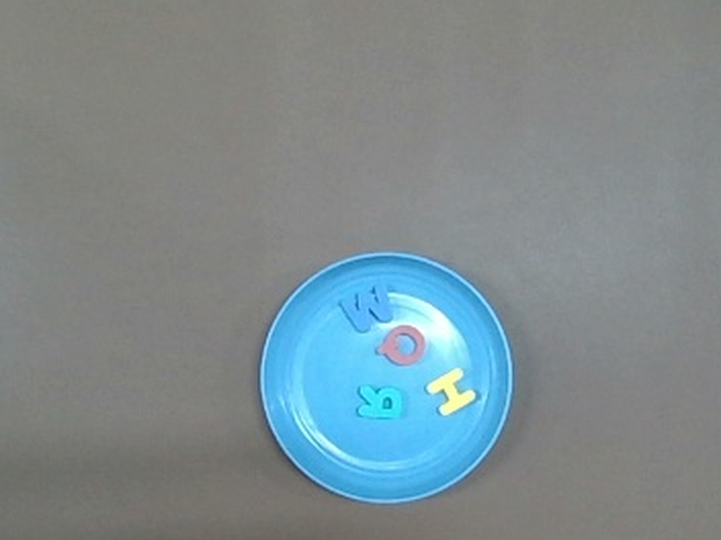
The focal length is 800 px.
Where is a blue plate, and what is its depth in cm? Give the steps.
Pixel: (310, 432)
Edge pixels: (261, 364), (513, 392)
Size in the image = √((513 − 261)² + (392 − 364)²) = 254 px
Actual size ≈ 20.0 cm
Distance = focal length × actual size / size in the image = 800 × 20.0 / 254 = 63.0 cm
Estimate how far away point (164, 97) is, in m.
0.629
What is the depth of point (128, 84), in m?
0.628
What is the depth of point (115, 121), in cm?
63.0
